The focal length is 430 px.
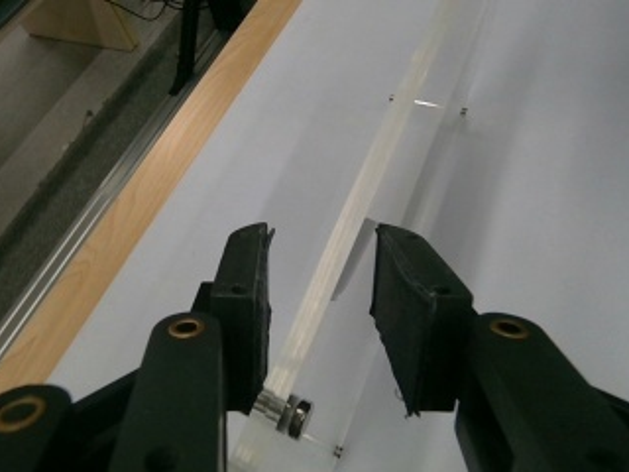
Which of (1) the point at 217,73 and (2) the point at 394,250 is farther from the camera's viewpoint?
(1) the point at 217,73

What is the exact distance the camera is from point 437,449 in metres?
0.279

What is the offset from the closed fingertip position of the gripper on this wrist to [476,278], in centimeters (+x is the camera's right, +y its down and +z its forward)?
(12.1, 2.4, 21.8)

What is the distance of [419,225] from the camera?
1.180 feet

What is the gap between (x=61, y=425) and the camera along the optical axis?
0.172 feet

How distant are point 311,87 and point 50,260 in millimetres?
1026

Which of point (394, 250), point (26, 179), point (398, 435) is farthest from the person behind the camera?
point (26, 179)

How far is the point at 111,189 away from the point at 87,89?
0.485m

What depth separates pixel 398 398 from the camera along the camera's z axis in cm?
29.7

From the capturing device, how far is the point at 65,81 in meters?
1.494

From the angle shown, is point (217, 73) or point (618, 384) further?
point (217, 73)

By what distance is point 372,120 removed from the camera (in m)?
0.421

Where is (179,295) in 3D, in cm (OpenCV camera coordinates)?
(-11.4, 5.1, 35.2)

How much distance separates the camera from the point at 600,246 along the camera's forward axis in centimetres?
33.3

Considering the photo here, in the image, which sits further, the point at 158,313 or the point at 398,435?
the point at 158,313

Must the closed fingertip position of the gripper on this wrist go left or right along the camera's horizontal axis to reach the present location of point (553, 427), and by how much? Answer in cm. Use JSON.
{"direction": "right", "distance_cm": 2.8}

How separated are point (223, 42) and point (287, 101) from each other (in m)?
1.232

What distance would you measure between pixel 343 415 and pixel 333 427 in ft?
0.034

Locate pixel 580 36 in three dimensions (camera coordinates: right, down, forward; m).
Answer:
(0.260, -0.196, 0.439)

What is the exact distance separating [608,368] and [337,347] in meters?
0.176

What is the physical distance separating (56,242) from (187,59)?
0.734 metres

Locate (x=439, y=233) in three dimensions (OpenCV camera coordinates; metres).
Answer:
(0.100, -0.002, 0.354)

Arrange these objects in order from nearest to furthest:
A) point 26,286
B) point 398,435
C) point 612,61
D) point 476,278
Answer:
1. point 398,435
2. point 476,278
3. point 612,61
4. point 26,286

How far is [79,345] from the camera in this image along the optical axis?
340 millimetres

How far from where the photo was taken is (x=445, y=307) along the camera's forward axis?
0.075 metres

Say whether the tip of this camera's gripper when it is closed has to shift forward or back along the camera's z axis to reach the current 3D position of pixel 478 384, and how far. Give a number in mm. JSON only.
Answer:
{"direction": "back", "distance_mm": 44}

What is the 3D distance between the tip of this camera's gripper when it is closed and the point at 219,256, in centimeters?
26.5
